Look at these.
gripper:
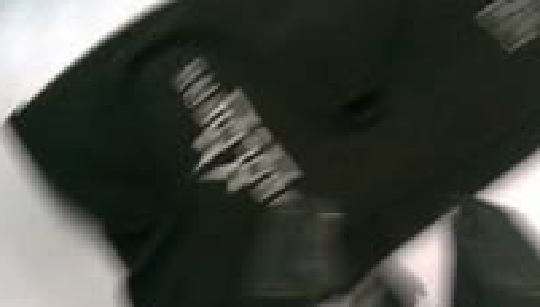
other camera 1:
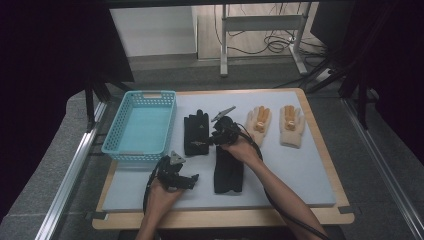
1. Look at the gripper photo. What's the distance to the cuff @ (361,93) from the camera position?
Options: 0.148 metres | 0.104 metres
0.148 metres
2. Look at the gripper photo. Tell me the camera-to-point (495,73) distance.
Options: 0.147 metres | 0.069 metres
0.147 metres
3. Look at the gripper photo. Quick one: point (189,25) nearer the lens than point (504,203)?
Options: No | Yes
No
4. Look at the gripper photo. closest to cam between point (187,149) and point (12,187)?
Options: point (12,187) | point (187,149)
point (187,149)
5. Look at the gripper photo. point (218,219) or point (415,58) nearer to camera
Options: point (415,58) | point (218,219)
point (218,219)
